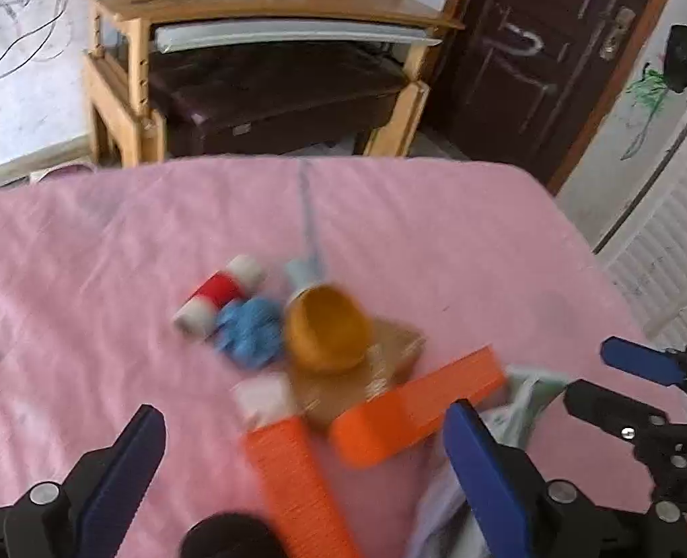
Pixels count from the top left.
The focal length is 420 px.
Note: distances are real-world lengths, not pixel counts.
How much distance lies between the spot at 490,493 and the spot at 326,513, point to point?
82 millimeters
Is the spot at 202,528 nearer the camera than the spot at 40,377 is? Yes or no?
Yes
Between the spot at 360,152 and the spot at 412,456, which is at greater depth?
The spot at 360,152
